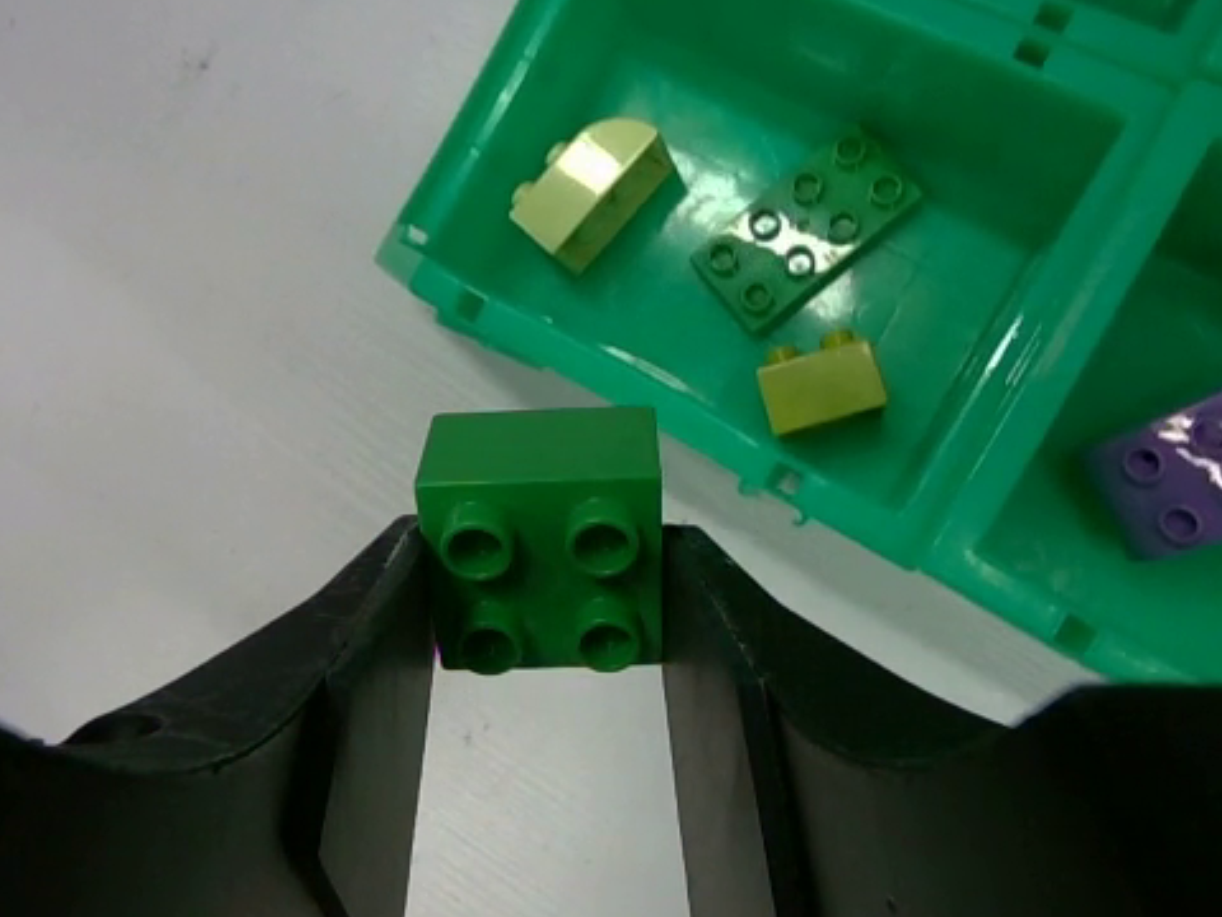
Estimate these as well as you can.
Bucketing x into two bins where bin 0 is the left half, which does the part of the bright green plastic four-compartment tray seen at (1141, 171) fall in, column 1 or column 0?

Column 1

Reading the picture downward from its upper edge, which comes last, the yellow studded plastic brick seen at (596, 179) or the green brick seen at (540, 503)?

The green brick

For a time-of-flight sensor at the lens, would the yellow studded plastic brick seen at (596, 179) or the green brick seen at (540, 503) return its echo earlier? Answer the green brick seen at (540, 503) or the yellow studded plastic brick seen at (596, 179).

The green brick

